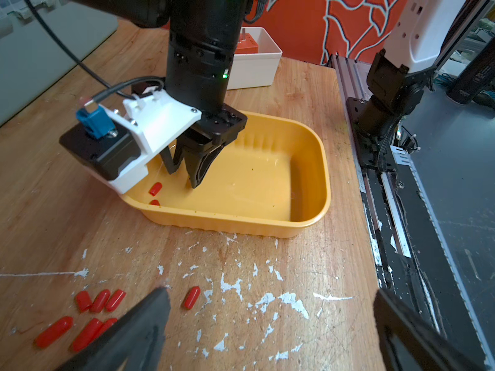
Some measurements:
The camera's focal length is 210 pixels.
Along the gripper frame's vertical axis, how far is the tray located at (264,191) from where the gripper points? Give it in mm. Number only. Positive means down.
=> 69
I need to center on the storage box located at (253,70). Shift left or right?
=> left
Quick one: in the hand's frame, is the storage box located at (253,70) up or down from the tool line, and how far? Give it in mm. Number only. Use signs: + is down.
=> -82
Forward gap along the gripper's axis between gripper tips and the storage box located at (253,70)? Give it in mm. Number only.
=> 416
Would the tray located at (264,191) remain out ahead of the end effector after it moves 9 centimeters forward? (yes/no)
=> Yes.
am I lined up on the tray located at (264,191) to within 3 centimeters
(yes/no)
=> No.
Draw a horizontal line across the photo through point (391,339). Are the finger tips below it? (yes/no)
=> No.
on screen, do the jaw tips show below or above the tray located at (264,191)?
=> Below.
